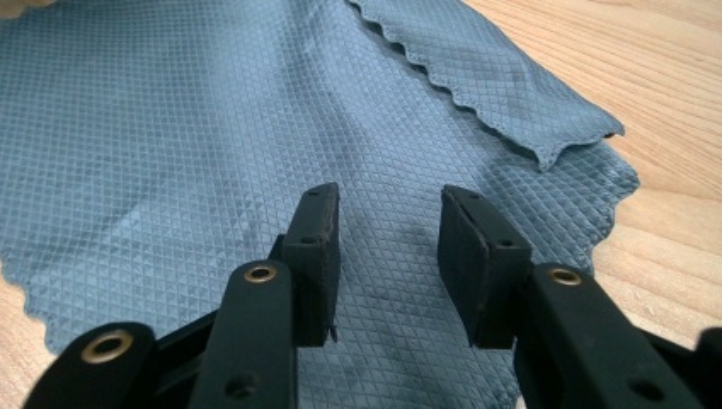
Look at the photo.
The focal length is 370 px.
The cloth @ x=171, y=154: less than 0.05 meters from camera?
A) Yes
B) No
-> B)
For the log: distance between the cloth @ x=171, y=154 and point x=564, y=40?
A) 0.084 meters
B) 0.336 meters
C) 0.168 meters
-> C)
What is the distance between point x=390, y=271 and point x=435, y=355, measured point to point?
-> 0.022 meters.
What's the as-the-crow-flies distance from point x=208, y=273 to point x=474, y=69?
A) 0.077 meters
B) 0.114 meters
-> B)
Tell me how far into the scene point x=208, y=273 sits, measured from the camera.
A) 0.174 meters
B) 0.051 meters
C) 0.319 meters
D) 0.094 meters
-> D)
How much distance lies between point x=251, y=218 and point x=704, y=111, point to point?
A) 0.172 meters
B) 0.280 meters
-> A)
